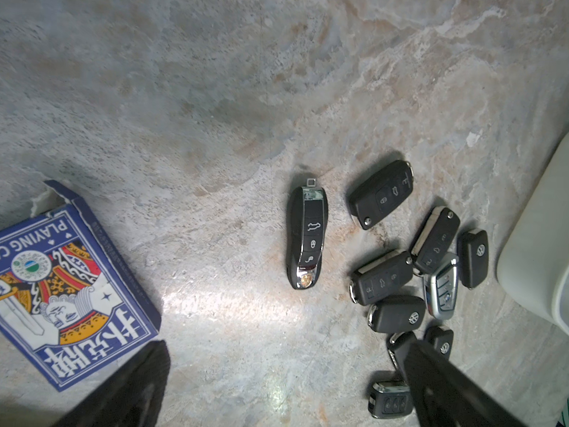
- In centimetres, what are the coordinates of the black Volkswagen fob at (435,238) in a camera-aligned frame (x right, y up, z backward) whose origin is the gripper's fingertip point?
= (14.5, 2.7, -14.0)
